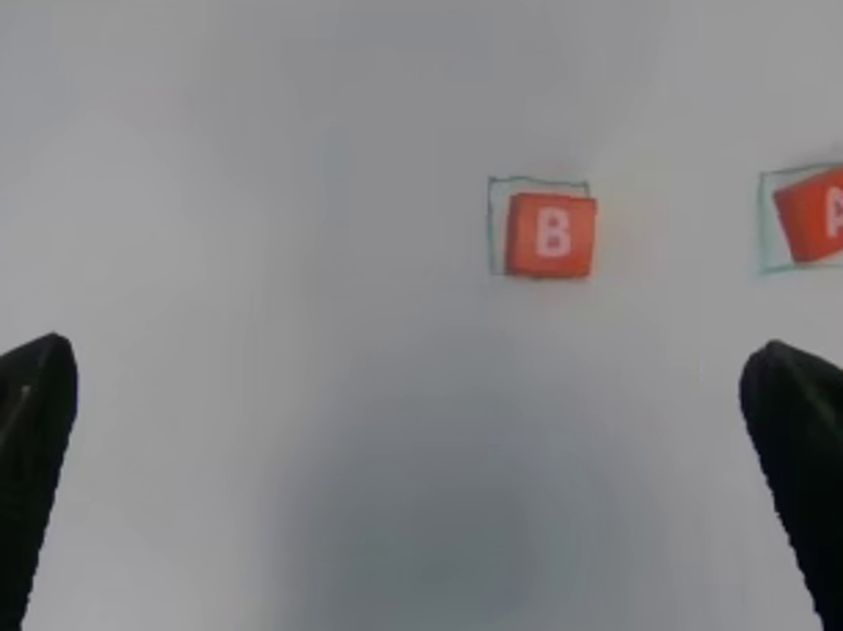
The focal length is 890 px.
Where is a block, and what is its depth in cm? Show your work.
Pixel: (830, 219)
Endpoints: (816, 174), (842, 252)
Span in the image = √((842 − 816)² + (252 − 174)²) = 82 px
Real span ≈ 3.2 cm
Depth = focal length × real span / span in the image = 890 × 3.2 / 82 = 34.7 cm
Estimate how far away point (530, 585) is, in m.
0.361
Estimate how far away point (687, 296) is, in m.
0.352
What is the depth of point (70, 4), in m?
0.324
